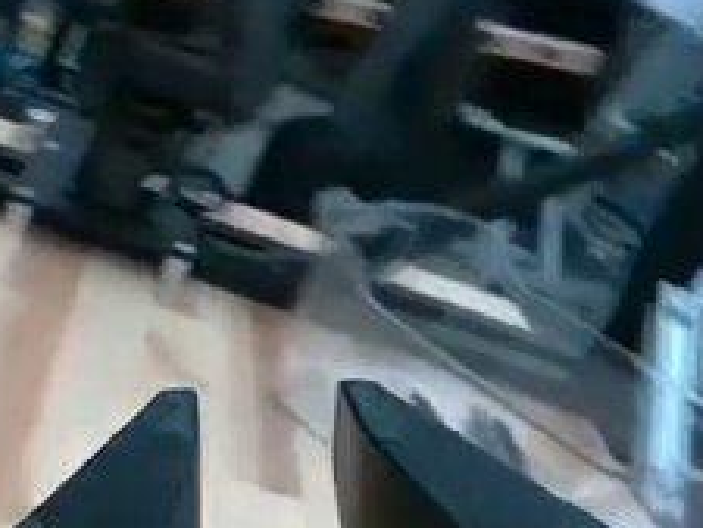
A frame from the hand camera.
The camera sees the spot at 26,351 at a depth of fifty centimetres.
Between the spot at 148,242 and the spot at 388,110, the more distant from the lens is the spot at 148,242.
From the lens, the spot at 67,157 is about sixty-nine centimetres away.
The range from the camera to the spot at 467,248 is sixty-seven centimetres.
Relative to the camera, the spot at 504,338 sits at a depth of seventy-six centimetres.
